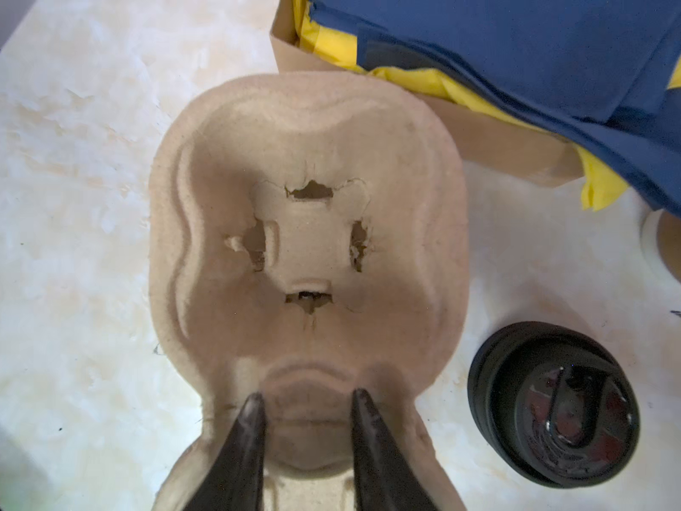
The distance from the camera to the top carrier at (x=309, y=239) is 0.14 meters.
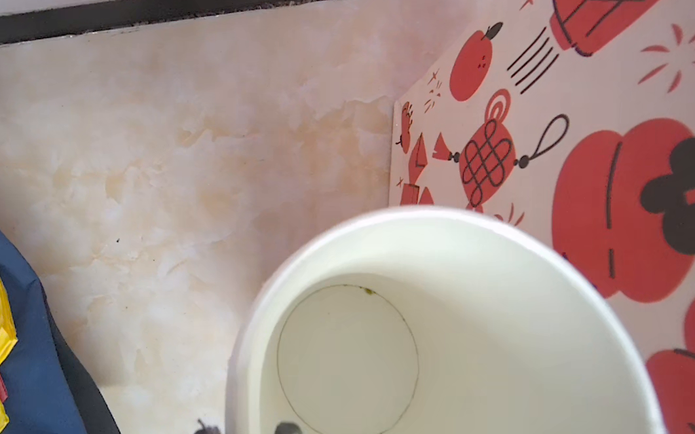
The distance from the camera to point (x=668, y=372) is 0.15 meters.
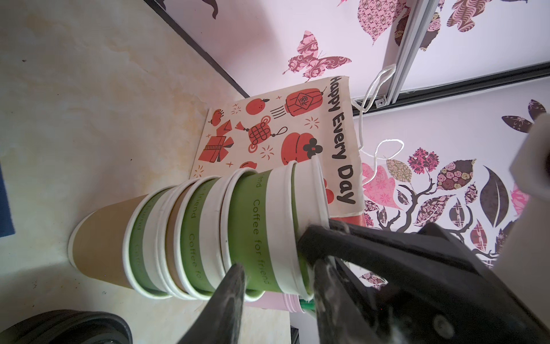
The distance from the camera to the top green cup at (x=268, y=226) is 0.11 meters.
